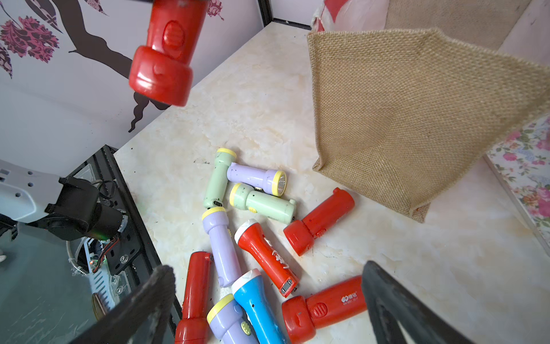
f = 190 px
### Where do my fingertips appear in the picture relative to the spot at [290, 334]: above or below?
above

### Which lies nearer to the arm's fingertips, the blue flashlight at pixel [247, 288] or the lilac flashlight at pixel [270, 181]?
blue flashlight

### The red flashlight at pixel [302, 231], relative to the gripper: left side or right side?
right

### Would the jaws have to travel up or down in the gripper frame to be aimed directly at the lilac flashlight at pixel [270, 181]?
down

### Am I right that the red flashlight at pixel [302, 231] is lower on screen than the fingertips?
no

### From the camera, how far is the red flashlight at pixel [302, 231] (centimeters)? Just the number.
29.7

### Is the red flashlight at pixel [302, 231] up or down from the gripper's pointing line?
down

